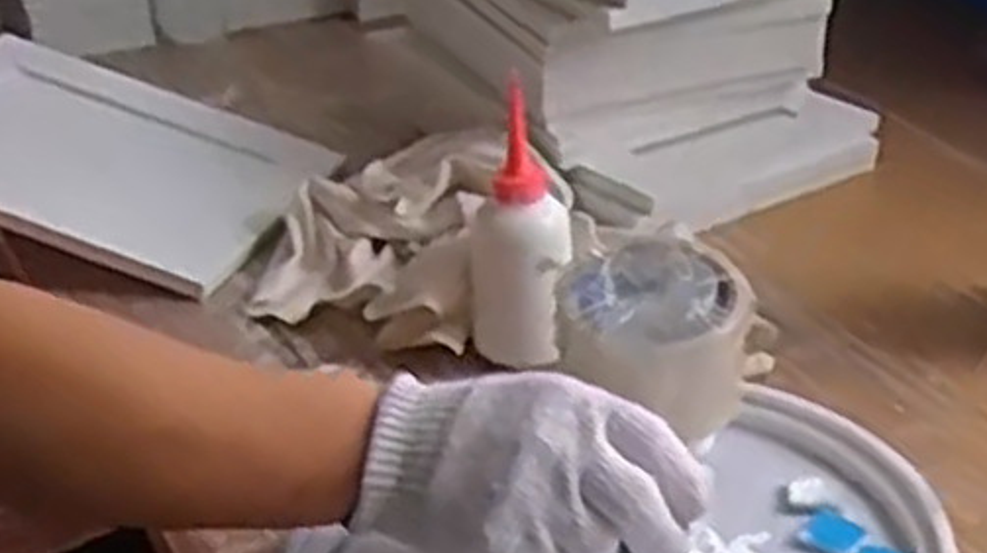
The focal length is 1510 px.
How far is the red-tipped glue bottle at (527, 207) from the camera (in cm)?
82.5
